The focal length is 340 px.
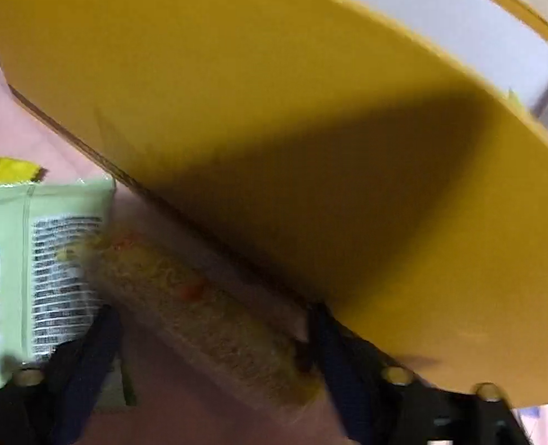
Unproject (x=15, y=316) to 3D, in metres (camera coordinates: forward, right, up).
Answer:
(0.096, -0.093, -0.035)

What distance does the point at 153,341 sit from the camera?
117 millimetres

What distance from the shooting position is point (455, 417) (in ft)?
0.218

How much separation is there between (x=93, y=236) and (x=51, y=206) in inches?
0.92

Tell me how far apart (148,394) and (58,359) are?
0.047 m

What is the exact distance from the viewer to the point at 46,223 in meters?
0.115

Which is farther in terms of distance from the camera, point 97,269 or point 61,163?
point 61,163

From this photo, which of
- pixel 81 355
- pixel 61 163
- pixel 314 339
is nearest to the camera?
pixel 81 355

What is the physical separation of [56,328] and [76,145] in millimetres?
96

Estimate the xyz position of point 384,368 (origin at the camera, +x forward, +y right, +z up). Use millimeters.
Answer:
(82, 31, -38)

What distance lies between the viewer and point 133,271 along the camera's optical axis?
11.2cm

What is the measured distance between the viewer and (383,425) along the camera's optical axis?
0.066m

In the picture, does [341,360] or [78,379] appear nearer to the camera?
[78,379]

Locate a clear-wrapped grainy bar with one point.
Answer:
(212, 313)

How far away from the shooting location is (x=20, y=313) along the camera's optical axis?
0.097 metres

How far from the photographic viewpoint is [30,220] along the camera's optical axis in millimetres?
112

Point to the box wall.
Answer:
(273,125)

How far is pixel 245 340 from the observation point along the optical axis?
0.105m
